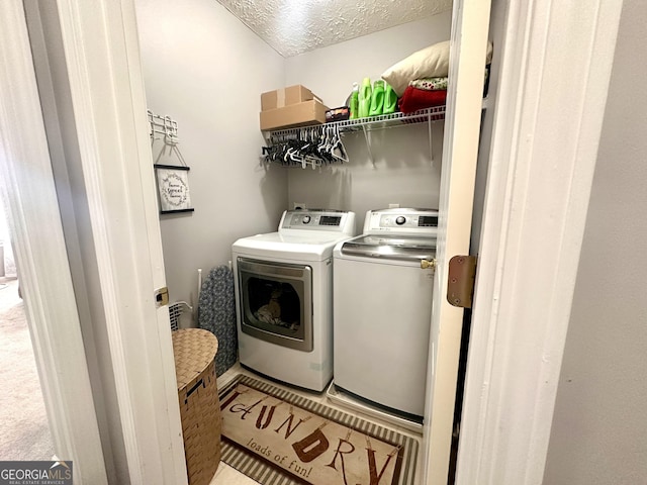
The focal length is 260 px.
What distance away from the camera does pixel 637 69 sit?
0.31 metres

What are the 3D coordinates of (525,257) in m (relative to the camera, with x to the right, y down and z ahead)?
(0.29, 0.02, 0.37)

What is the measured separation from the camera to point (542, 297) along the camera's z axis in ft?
1.21

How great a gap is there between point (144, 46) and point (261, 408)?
2073 millimetres

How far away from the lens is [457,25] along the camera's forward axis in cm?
61

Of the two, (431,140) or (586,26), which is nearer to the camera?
(586,26)

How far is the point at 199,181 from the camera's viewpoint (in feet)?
5.40

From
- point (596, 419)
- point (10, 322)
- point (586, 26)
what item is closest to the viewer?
point (586, 26)

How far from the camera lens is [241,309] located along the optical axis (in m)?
1.76

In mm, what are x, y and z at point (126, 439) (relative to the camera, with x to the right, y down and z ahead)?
(-594, 594, 773)

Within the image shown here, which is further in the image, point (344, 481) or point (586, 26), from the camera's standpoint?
point (344, 481)

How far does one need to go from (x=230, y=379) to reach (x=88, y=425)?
3.50ft

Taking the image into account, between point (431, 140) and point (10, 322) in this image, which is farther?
point (10, 322)

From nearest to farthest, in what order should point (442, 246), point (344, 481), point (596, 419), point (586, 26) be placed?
point (586, 26)
point (596, 419)
point (442, 246)
point (344, 481)

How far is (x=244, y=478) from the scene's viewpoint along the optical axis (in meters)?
1.16

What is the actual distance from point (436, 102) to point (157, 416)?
1896mm

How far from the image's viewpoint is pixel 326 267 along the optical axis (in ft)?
4.86

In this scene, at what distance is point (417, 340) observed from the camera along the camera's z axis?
4.29 feet

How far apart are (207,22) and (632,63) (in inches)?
80.9

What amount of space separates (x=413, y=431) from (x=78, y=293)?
1642mm

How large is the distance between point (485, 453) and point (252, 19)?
2500mm

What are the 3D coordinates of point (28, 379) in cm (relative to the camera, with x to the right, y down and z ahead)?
(-196, 91, 170)

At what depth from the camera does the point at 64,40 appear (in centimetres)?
59
